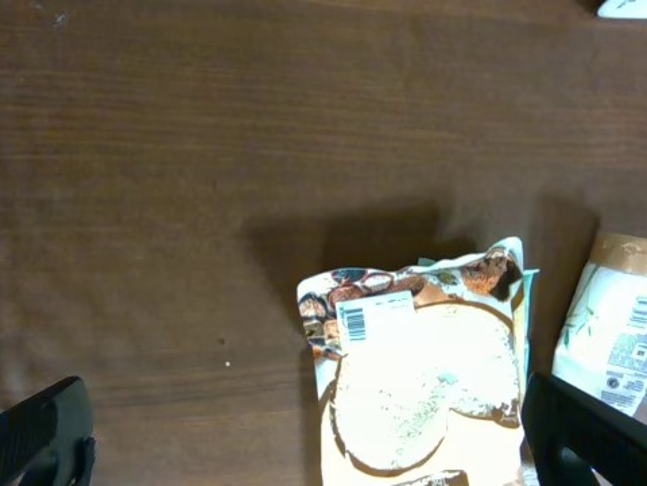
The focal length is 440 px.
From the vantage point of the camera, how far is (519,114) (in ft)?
1.100

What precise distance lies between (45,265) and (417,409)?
0.869 feet

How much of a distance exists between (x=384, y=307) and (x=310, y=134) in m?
0.127

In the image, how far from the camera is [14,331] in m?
0.269

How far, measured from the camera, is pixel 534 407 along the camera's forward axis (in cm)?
9.2

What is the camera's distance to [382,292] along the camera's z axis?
0.279 metres

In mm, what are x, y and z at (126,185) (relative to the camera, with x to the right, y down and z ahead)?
(-128, -37, 278)

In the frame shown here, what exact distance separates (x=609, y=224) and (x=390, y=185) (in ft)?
0.633

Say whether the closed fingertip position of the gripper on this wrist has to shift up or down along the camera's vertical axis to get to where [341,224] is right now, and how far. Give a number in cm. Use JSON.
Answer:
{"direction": "up", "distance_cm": 4.7}

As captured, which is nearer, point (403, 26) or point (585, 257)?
point (403, 26)

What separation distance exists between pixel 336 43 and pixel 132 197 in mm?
172

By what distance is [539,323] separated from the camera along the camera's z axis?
0.354 m

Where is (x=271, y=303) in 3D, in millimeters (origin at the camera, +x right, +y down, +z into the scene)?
(-36, 42, 305)

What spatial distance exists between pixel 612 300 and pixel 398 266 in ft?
0.508

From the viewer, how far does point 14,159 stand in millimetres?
262

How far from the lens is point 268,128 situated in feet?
0.969

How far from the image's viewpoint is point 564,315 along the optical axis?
359 millimetres

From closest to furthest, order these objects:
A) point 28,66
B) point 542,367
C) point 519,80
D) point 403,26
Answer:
1. point 28,66
2. point 403,26
3. point 519,80
4. point 542,367

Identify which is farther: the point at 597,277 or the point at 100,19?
the point at 597,277

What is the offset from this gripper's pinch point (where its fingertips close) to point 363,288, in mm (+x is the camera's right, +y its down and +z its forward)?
(29, -6, 182)

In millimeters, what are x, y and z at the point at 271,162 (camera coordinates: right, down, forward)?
(-36, -54, 298)

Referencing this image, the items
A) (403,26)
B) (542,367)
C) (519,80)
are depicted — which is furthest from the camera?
(542,367)

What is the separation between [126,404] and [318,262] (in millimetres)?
162

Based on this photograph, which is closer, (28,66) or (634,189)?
(28,66)

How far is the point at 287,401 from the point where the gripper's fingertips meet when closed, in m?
0.234

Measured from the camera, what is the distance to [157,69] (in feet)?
0.908

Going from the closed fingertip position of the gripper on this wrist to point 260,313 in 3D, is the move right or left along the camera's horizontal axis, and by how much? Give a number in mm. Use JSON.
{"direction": "left", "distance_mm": 40}
